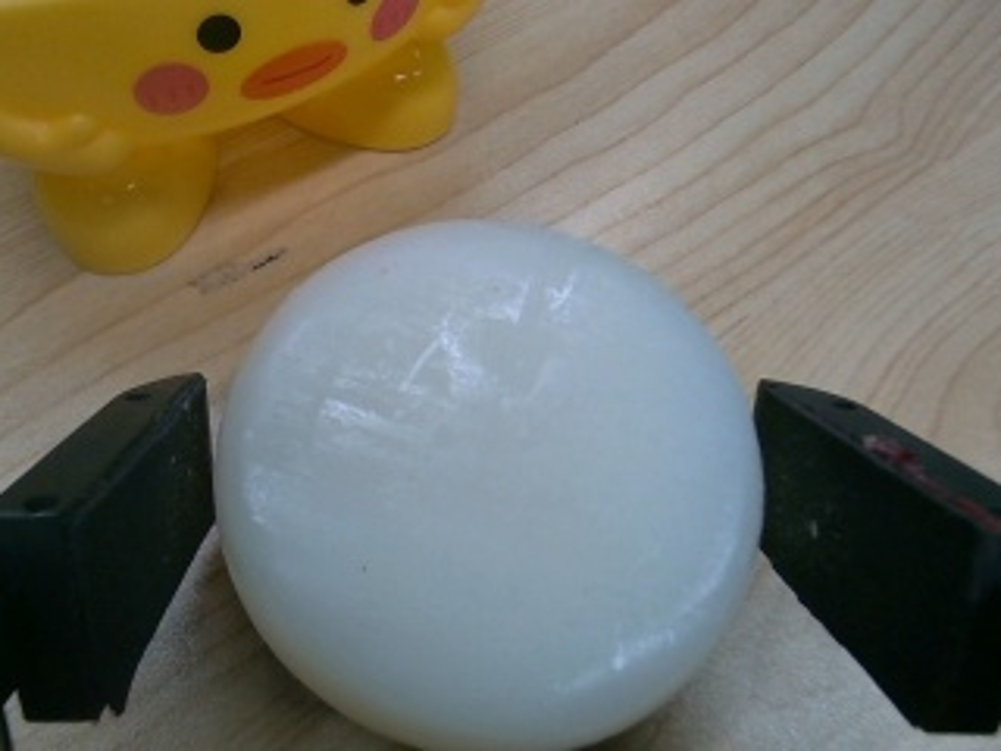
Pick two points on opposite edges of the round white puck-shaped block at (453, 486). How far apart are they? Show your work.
True size ≈ 5.9 cm
Edge pixels: (217, 486), (758, 486)
Size in pixels = 758 - 217 = 541 px
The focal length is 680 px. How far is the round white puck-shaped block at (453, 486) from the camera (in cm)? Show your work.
Depth = focal length · true size / size in pixels = 680 · 5.9 / 541 = 7.4 cm
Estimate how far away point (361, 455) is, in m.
0.071
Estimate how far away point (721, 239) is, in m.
0.134
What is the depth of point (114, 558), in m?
0.065
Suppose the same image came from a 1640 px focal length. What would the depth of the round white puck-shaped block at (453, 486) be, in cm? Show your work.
Depth = focal length · true size / size in pixels = 1640 · 5.9 / 541 = 17.9 cm
